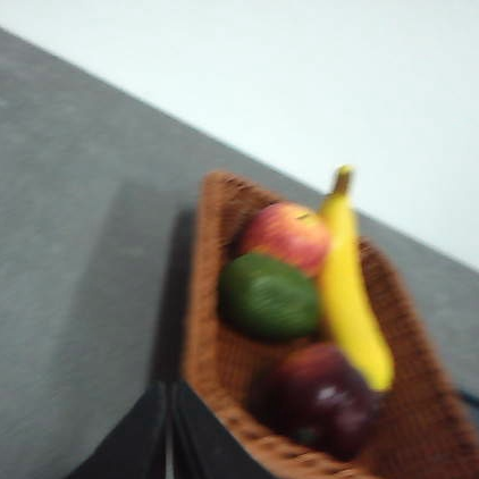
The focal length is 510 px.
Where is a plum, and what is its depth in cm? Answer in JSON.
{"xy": [314, 397], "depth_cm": 28.7}
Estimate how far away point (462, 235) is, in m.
0.779
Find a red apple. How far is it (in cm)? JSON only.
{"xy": [286, 237], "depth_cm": 39.1}
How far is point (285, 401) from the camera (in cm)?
29.8
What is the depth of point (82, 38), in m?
0.646
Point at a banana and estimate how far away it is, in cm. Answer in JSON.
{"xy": [349, 285], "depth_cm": 40.4}
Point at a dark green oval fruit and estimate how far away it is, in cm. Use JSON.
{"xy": [269, 297], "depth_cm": 34.4}
